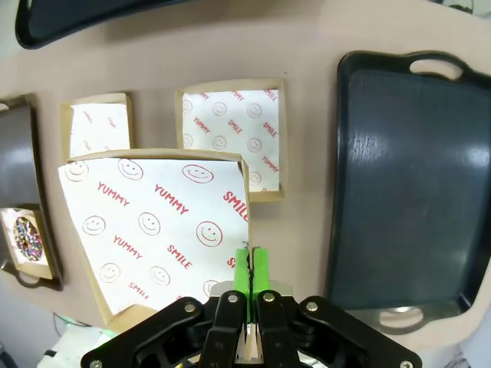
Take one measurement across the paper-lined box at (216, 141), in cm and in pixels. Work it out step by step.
True size ≈ 14.3 cm
Endpoints: (178, 143), (286, 139)
Size in pixels = √((286 - 178)² + (143 - 139)²) = 108 px
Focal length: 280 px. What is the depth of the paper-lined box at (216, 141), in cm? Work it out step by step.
Depth = focal length · true size / size in pixels = 280 · 14.3 / 108 = 37.1 cm
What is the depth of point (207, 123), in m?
0.348
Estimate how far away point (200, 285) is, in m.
0.170
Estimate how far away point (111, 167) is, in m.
0.155
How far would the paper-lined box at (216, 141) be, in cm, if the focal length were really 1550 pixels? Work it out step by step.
Depth = focal length · true size / size in pixels = 1550 · 14.3 / 108 = 205.2 cm
